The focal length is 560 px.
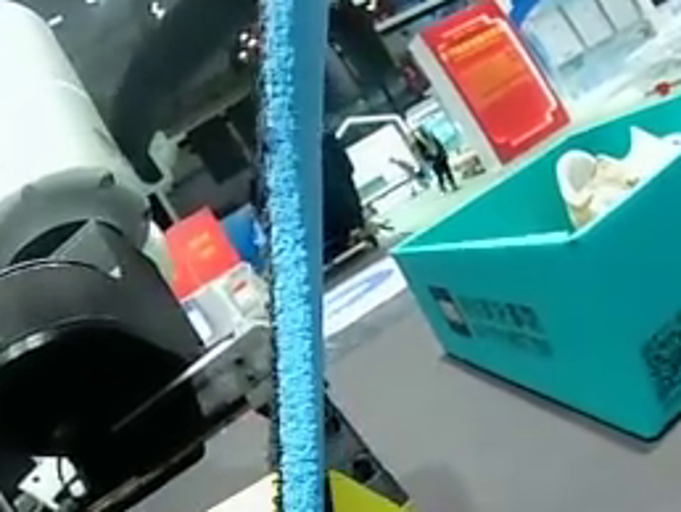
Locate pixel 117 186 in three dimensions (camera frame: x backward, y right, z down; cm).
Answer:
(-22.5, -9.5, -3.1)

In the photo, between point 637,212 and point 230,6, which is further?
point 230,6

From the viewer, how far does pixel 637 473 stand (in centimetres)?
27.4

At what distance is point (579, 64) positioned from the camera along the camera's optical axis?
7037 millimetres

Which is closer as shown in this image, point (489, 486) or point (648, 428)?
point (648, 428)

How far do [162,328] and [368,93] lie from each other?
25.819ft

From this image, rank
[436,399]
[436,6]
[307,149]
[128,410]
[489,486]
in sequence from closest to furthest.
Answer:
[307,149], [128,410], [489,486], [436,399], [436,6]

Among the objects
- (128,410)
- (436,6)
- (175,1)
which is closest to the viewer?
(128,410)

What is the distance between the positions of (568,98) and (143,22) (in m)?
6.013

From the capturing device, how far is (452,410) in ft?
1.651

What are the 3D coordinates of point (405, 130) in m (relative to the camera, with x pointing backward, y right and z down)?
(-7.572, 0.899, -1.732)

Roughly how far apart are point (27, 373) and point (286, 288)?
0.320 ft

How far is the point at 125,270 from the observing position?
0.625 ft

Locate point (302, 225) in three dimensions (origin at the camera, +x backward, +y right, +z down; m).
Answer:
(-0.075, -0.005, -0.004)

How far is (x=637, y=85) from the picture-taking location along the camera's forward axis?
5.976m

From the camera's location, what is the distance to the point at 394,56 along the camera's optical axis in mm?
7708

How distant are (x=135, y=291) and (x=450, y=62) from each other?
775.4cm

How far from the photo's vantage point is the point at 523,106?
728.5 cm

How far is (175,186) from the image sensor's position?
7.369 m

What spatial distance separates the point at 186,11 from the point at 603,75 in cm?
585.5

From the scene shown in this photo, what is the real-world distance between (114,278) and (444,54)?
7.780 metres

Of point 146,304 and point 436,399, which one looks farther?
point 436,399

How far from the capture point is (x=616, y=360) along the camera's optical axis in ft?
0.967
